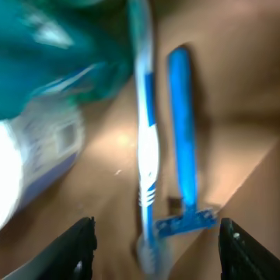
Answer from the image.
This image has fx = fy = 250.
Operator: Check: the blue razor at (181,164) lies to the left of the end effector?
Robot: nope
Operator: In a straight line, how far is the blue-and-white toothbrush at (146,148) from the fingertips? A rough figure will do. Don't use digits.
Robot: eight centimetres
Operator: Tell me whether the jaws would still fall short of the blue razor at (181,164) once pushed 5 centimetres along their axis.
Robot: yep
